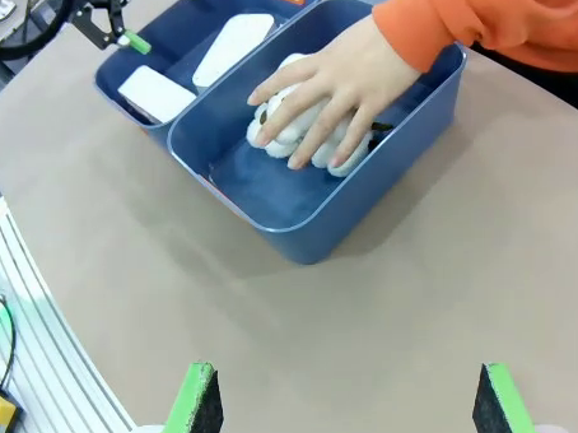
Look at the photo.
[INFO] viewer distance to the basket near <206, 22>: 0.645 meters
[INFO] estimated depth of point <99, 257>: 0.540 meters
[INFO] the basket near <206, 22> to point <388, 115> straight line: 0.324 meters
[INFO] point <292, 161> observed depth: 0.426 meters
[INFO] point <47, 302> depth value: 0.721 meters
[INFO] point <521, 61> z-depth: 0.585 meters
